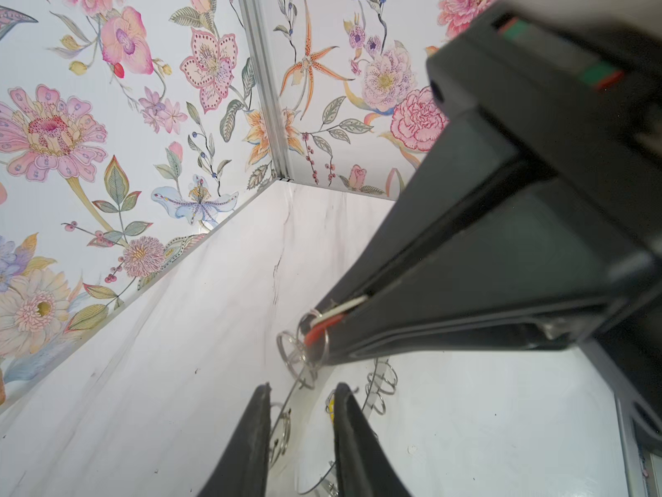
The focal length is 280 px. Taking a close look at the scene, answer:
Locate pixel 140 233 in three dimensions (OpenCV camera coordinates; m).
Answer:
(-0.413, -0.030, 0.561)

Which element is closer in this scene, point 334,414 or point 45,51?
point 334,414

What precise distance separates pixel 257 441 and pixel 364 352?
43 mm

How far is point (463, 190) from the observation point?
2.65 inches

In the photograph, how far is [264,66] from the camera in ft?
2.328

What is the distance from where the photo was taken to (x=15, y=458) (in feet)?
1.087

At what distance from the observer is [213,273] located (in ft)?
1.825

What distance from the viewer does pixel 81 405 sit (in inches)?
14.83

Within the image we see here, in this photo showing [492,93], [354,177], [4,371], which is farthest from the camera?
[354,177]

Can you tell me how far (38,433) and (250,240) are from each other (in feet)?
1.432

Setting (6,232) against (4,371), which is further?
(4,371)

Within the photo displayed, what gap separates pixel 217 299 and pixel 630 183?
1.752 ft

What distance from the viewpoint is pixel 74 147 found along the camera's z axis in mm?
428

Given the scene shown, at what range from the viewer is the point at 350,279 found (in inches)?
3.42

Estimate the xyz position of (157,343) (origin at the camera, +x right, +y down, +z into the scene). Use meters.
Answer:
(-0.294, 0.150, 0.444)

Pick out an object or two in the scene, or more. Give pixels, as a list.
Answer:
- yellow key [330, 404]

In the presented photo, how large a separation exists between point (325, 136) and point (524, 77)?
74.5 centimetres

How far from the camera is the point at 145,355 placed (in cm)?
43.0
